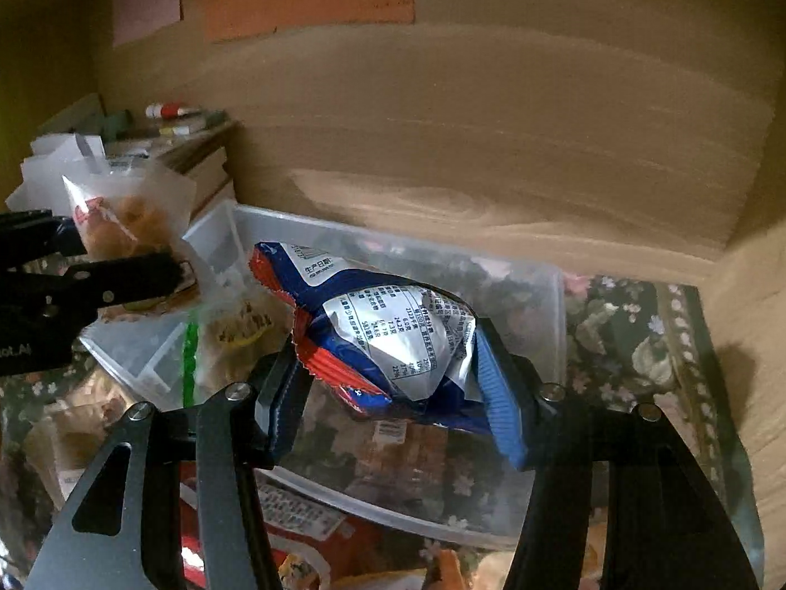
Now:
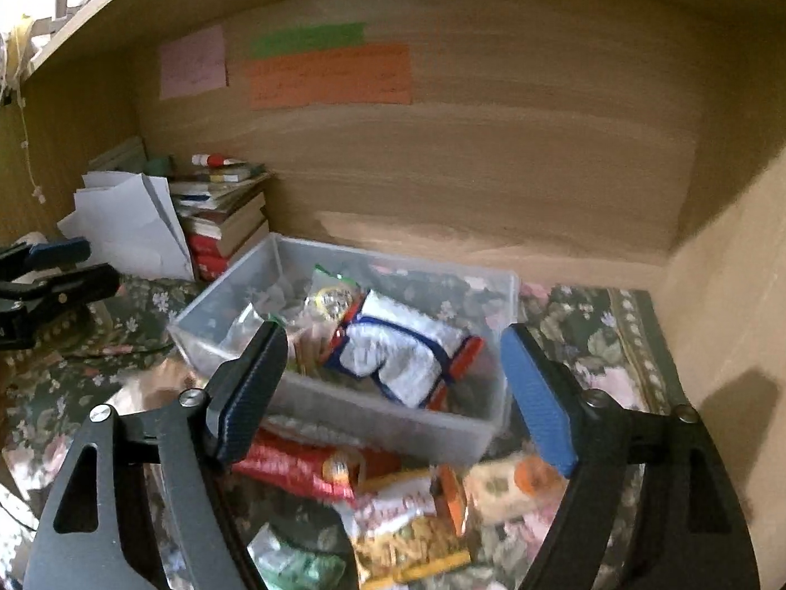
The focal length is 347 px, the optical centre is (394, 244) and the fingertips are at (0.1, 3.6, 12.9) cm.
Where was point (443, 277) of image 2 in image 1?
[451, 260]
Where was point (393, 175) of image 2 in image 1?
[383, 120]
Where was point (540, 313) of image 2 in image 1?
[577, 313]
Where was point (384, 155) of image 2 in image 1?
[375, 94]
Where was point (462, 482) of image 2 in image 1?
[467, 576]
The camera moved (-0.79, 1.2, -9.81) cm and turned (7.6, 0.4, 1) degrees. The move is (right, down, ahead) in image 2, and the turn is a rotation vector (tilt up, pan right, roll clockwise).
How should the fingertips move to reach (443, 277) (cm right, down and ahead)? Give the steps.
Match in image 1: (451, 260)
Lens distortion: small
Corrected for the turn = (451, 260) rotated by (-7.6, -0.4, -1) degrees = (450, 306)
Parallax in y = 306 - 277 = 29 px
Pixels from centre = 306 - 244 = 62 px
Depth = (focal length × move down - pixels from centre × move ahead) / parallax = (347 × 1.2 - 62 × (-9.81)) / 29 = (416.4 - (-608.22)) / 29 = 1024.62 / 29 = 35.3 cm
Right of the camera ≈ 5.0 cm
Down from the camera ≈ 3.5 cm
Offset = (right, down, depth) - fingertips = (5.0, 3.5, 35.3) - (0.1, 3.6, 12.9) = (4.9, -0.1, 22.4) cm
Is that point where the fingertips would close? no
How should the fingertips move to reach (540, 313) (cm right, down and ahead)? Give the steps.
Match in image 1: (577, 313)
Lens distortion: large, but it has little effect on this depth
Corrected for the turn = (577, 313) rotated by (-7.6, -0.4, -1) degrees = (582, 359)
Parallax in y = 359 - 313 = 46 px
Pixels from centre = 359 - 244 = 115 px
Depth = (focal length × move down - pixels from centre × move ahead) / parallax = (347 × 1.2 - 115 × (-9.81)) / 46 = (416.4 - (-1128.15)) / 46 = 1544.55 / 46 = 33.6 cm
Right of the camera ≈ 15.3 cm
Down from the camera ≈ 7.2 cm
Offset = (right, down, depth) - fingertips = (15.3, 7.2, 33.6) - (0.1, 3.6, 12.9) = (15.2, 3.6, 20.7) cm
Is that point where the fingertips would close? no
